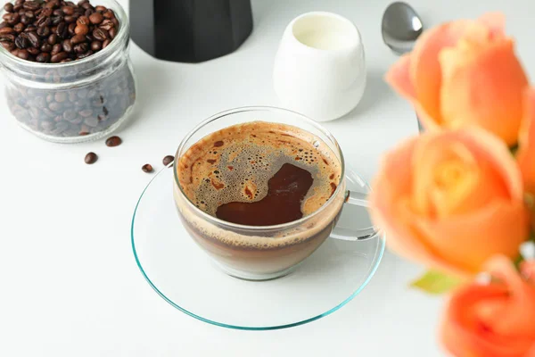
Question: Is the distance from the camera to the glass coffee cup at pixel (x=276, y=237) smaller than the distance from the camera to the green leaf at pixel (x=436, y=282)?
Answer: Nope.

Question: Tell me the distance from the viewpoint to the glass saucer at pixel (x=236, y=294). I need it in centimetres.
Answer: Its depth is about 67.4 cm.

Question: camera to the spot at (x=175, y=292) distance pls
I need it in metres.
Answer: 0.673 m, roughly.

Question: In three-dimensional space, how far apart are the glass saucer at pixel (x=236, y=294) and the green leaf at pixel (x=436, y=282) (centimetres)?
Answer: Just about 32.4 cm.

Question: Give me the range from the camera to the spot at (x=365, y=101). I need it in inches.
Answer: It's about 33.3 in away.

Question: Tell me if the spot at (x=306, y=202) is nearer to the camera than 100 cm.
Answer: Yep.

